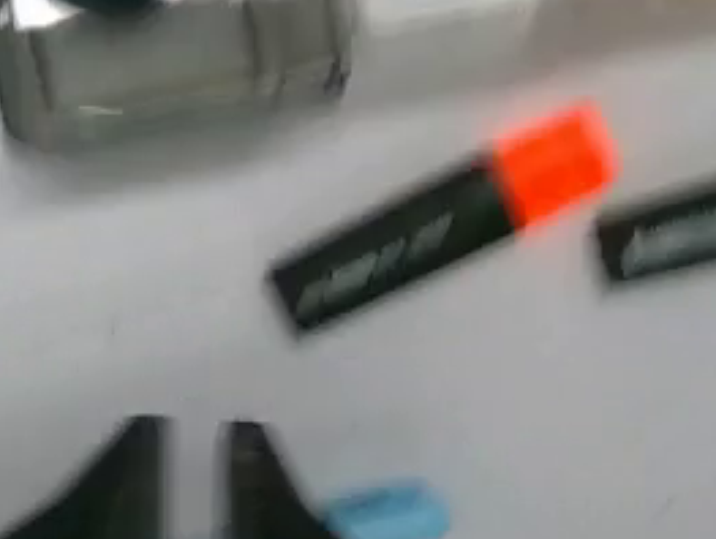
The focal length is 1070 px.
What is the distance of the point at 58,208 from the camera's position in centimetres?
29.5

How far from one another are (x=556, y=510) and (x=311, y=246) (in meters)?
0.118

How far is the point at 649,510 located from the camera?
352 mm

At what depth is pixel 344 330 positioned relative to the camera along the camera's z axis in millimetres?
320

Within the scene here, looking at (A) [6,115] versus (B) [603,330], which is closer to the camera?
(A) [6,115]

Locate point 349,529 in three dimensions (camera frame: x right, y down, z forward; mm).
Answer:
(-3, 76, 311)

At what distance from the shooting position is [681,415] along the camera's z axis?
351mm

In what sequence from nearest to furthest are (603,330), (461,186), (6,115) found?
(6,115) < (461,186) < (603,330)

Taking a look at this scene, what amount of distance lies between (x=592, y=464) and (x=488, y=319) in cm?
5.9

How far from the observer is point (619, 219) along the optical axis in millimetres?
329

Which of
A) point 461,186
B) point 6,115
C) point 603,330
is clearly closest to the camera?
point 6,115

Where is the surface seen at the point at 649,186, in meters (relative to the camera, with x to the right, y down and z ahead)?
(0.088, -0.025, 0.340)

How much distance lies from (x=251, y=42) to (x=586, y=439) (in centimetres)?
16.0

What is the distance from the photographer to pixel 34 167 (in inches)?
11.49

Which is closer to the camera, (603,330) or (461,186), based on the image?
(461,186)

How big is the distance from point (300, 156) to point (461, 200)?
4.7 centimetres

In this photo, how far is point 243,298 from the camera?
31.1 cm

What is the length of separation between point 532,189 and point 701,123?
0.213ft

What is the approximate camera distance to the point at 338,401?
0.321 metres

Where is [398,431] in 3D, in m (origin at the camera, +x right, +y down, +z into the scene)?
(0.012, 0.049, 0.327)

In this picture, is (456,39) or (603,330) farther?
(603,330)

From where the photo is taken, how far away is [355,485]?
1.067 ft

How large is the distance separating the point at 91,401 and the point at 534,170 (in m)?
0.143
